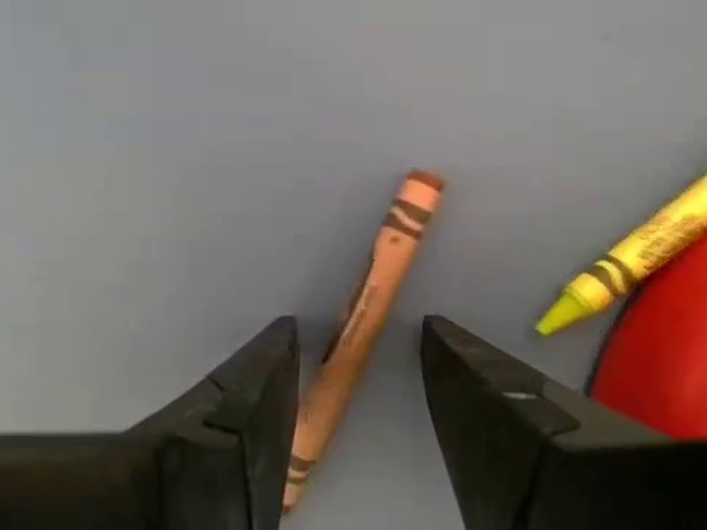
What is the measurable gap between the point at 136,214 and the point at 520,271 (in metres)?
0.087

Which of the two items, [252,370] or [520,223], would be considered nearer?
[252,370]

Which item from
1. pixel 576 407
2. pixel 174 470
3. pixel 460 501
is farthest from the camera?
pixel 460 501

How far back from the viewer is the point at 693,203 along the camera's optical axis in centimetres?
10.5

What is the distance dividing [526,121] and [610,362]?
5.5 centimetres

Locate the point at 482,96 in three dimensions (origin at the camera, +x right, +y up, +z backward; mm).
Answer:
(28, 37, -107)

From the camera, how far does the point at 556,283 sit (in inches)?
4.39

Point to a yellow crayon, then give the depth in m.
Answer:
[670,221], 0.105 m

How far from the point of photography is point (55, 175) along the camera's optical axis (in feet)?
0.335

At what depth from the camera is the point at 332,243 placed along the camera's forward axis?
0.352 ft

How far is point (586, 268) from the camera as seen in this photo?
4.39 inches

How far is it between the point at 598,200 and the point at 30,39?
0.428ft

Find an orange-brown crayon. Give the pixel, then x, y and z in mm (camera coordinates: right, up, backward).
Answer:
(364, 318), at (2, -12, -104)

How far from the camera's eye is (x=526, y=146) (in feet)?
0.357

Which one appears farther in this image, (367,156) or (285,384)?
(367,156)

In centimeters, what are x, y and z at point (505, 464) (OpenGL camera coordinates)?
(2.2, -2.9, -7.1)

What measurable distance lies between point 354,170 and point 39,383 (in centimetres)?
8.7

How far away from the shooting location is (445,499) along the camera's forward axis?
0.114m

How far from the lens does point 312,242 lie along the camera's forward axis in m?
0.107
